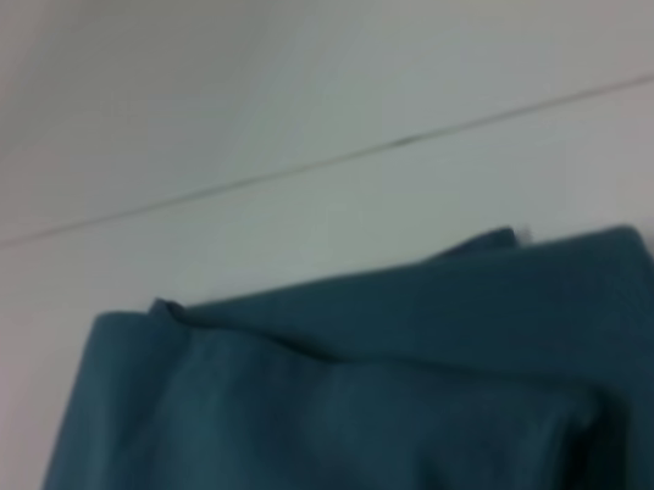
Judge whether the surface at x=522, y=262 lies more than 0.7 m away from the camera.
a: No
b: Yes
a: No
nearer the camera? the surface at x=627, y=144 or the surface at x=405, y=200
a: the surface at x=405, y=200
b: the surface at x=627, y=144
b: the surface at x=627, y=144
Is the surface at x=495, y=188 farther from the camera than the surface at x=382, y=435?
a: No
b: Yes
b: Yes
